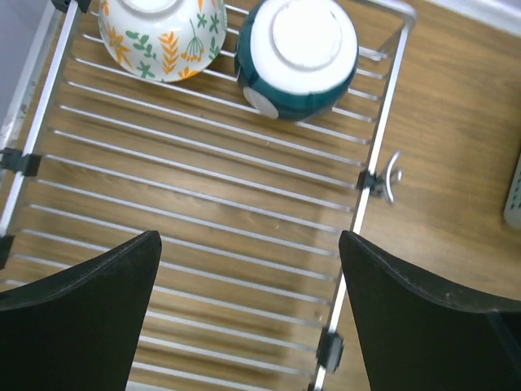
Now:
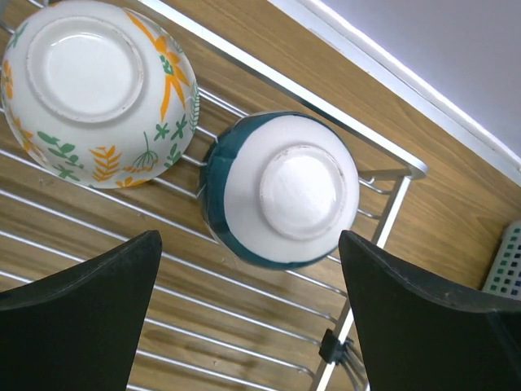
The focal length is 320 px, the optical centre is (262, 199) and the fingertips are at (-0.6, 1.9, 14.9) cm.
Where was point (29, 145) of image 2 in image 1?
[120, 53]
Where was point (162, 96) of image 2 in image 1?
out of view
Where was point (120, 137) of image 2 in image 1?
[175, 24]
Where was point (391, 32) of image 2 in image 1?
out of view
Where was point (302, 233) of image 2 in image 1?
[311, 62]
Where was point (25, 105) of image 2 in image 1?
[116, 14]
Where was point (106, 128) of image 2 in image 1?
[165, 17]
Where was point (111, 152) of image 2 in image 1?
[171, 37]
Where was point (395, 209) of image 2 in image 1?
[395, 72]
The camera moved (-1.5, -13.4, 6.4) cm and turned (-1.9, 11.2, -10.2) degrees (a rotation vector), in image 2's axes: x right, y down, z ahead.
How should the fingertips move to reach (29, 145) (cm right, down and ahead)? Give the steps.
Same point in image 1: (120, 53)
Lens distortion: small
Without the rotation = (120, 53) rotated by (1.9, -11.2, 10.2) degrees = (68, -9)
Parallax in y = -9 - 145 = -154 px
Pixels from centre = -9 - 199 = -208 px
Depth = (focal length * move down - pixels from centre * move ahead) / parallax = (320 * (-13.4) - (-208) * 6.4) / (-154) = (-4288 - (-1331.2)) / (-154) = -2956.8 / (-154) = 19.2 cm
Right of the camera ~ -14.2 cm
Down from the camera ~ -3.3 cm
From the fingertips = (right, down, depth) - fingertips = (-14.2, -3.3, 19.2) - (-0.6, 1.9, 14.9) = (-13.6, -5.2, 4.3) cm
Is that point where the fingertips would close? no
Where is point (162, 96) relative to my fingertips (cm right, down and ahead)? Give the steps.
Same point in image 1: out of view, so can't triangulate
Depth by eye ~ 18.2 cm
Right of the camera = (x - centre x) * depth / focal length = (162 - 262) * 18.2 / 320 = -5.7 cm
Down from the camera = (y - centre y) * depth / focal length = (96 - 199) * 18.2 / 320 = -5.9 cm
From the fingertips = (right, down, depth) - fingertips = (-5.7, -5.9, 18.2) - (-0.6, 1.9, 14.9) = (-5.1, -7.8, 3.3) cm
Is that point where the fingertips would close? no
